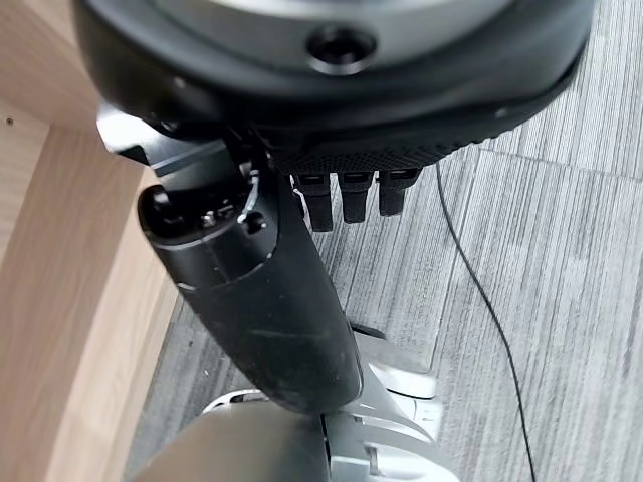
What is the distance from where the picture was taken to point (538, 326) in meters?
0.555

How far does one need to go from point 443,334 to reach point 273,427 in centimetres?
48.9

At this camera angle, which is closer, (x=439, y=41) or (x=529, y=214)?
(x=439, y=41)

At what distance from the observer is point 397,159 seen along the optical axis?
7.0 centimetres

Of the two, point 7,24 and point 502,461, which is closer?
point 7,24

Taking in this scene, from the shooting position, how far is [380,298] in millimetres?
591

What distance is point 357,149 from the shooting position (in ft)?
0.203

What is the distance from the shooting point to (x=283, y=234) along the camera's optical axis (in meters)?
0.071

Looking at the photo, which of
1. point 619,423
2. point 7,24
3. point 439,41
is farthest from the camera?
point 619,423

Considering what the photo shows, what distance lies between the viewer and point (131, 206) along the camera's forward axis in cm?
58.9

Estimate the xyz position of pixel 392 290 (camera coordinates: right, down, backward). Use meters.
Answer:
(0.139, 0.077, -0.590)

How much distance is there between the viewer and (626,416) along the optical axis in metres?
0.523

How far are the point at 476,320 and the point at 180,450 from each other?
55.0 centimetres

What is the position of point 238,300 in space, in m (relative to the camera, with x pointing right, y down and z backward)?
(-0.020, 0.012, -0.074)

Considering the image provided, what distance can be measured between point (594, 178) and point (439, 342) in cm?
42.3

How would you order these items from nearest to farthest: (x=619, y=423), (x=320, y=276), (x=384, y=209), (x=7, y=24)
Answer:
(x=320, y=276), (x=384, y=209), (x=7, y=24), (x=619, y=423)

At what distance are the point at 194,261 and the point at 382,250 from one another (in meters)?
0.554

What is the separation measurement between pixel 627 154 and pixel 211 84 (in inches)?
31.84

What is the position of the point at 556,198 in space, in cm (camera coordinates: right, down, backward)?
(44.2, -9.9, -57.4)

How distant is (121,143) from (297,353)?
0.067 metres

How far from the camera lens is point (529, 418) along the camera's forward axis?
1.781 feet

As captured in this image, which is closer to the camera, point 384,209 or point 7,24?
point 384,209

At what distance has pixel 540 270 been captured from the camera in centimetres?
56.4
